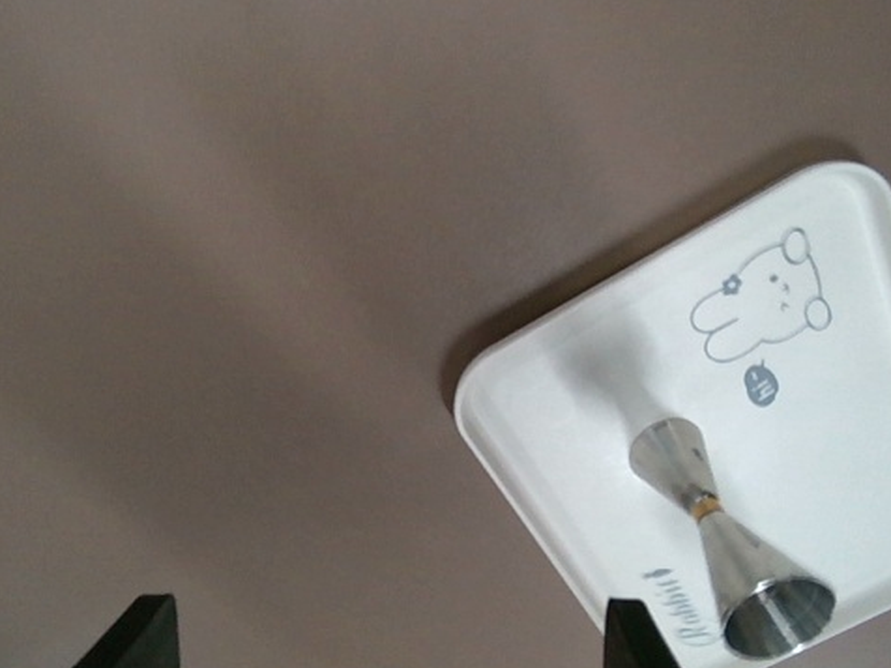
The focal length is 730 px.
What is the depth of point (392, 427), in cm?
36.1
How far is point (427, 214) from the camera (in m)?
0.31
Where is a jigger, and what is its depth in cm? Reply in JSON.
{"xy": [774, 607], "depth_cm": 28.4}
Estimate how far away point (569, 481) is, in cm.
38.9
